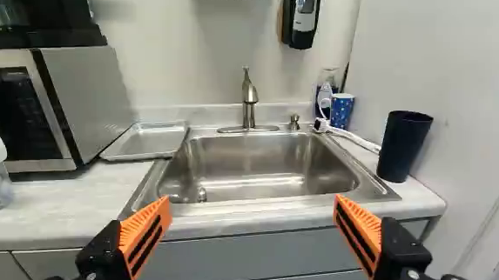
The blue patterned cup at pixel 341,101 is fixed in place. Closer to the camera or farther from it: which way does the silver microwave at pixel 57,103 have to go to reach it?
farther

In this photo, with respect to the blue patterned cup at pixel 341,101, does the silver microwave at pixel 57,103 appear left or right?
left

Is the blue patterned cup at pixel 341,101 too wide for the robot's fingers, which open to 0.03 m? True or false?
true

